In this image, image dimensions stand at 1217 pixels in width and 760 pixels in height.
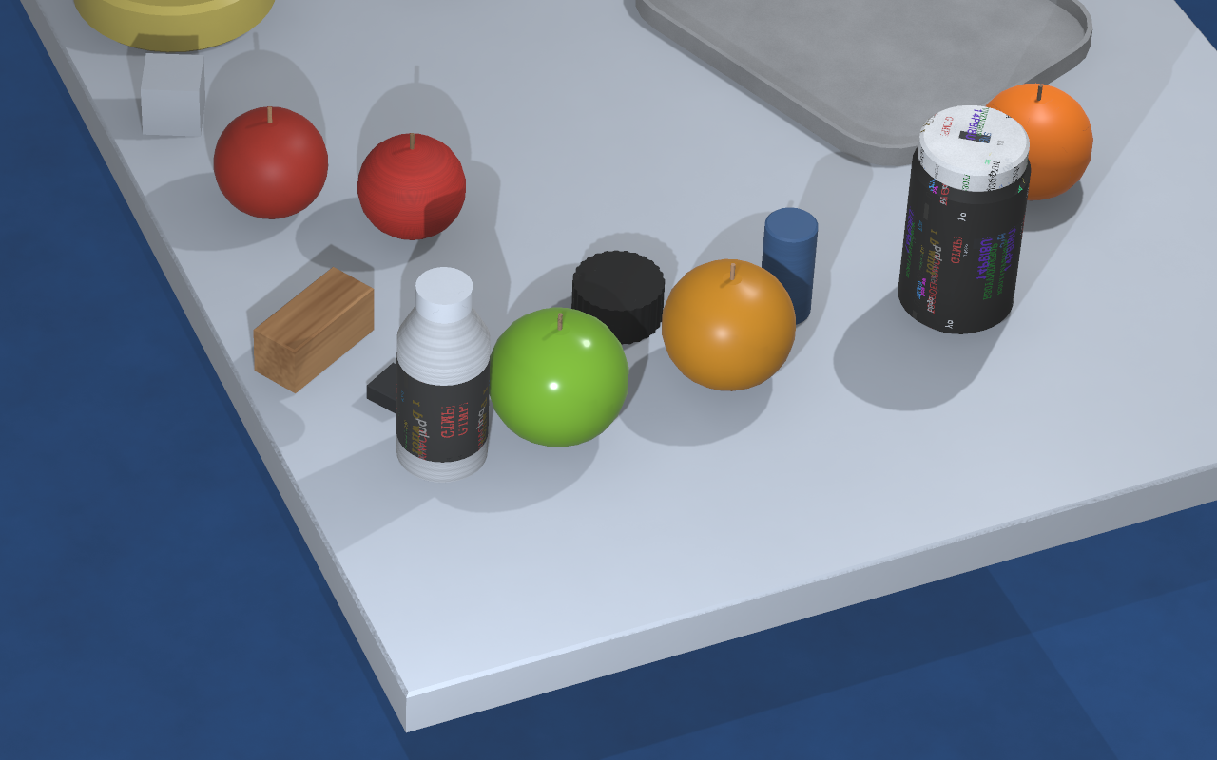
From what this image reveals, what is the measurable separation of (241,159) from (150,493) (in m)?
0.999

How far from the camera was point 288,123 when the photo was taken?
2422mm

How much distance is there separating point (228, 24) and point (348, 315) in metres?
0.283

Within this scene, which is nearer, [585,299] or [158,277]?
[585,299]

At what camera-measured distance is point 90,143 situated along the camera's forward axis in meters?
3.691

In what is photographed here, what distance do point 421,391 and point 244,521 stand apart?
1123mm

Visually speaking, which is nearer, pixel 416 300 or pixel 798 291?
pixel 416 300

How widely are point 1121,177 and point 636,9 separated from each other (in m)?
0.320

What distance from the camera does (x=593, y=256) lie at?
2.398 metres

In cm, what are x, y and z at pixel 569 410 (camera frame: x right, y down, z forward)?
(-2.1, 1.6, 227.5)

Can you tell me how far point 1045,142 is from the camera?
244.3 cm

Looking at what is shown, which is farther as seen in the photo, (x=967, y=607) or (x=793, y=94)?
(x=967, y=607)

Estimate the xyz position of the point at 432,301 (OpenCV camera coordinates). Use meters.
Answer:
(-0.092, -0.041, 2.224)

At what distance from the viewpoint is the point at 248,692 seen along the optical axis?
10.569 feet

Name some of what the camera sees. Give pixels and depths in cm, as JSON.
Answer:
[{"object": "jar", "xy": [964, 219], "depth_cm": 233.5}]

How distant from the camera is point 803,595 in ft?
7.405

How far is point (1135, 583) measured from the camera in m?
3.341

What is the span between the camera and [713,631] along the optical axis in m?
2.246
